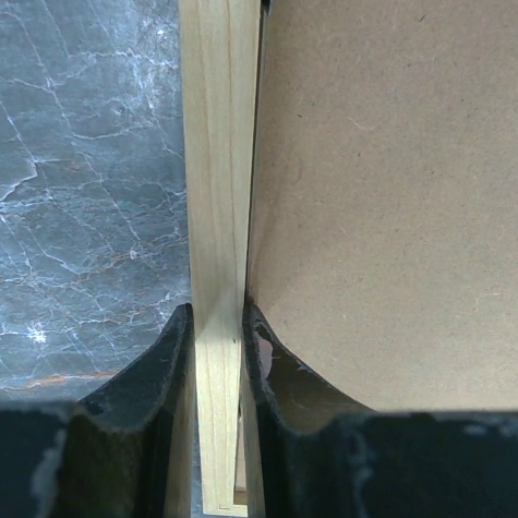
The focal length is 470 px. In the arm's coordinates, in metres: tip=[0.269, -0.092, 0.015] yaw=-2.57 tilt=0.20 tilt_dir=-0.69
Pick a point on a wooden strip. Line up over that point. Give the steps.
Wooden strip: pixel (219, 266)
Going straight down, the gripper lands at: (219, 316)
Offset right in the picture: about 0.001 m
Offset up in the picture: about 0.023 m
Picture right, in the arm's axes = (cos(yaw), sin(yaw)) = (cos(-2.57), sin(-2.57)) = (-0.841, -0.541)
Picture up, in the arm's axes = (-sin(yaw), cos(yaw)) = (0.541, -0.841)
Move = offset right * picture right + offset up * picture up = 0.001 * (-0.841, -0.541) + 0.023 * (0.541, -0.841) = (0.012, -0.020) m
New position = tip + move = (0.269, -0.092) + (0.012, -0.020) = (0.281, -0.112) m
Length of the move = sqrt(0.012^2 + (-0.020)^2) = 0.023 m
Lined up to begin with (within 0.02 m)? 0.023 >= 0.02, so no
